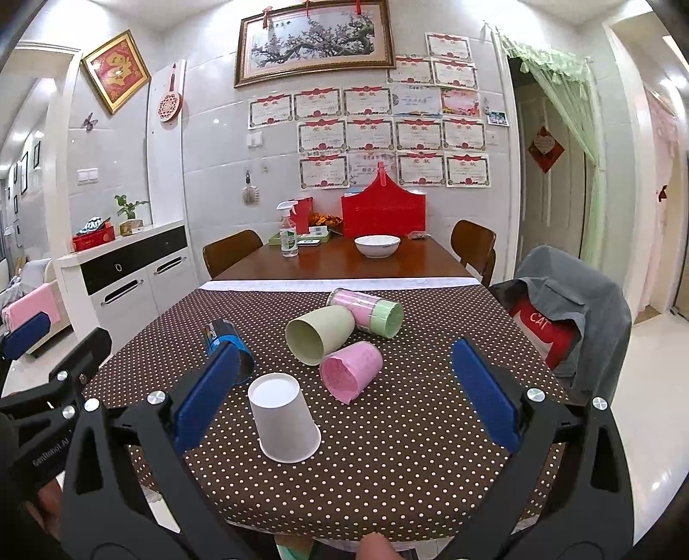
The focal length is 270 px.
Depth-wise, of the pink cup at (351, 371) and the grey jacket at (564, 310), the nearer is the pink cup.
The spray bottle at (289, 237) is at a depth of 1014 millimetres.
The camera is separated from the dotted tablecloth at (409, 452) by 233 millimetres.
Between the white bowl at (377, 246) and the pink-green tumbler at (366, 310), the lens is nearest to the pink-green tumbler.
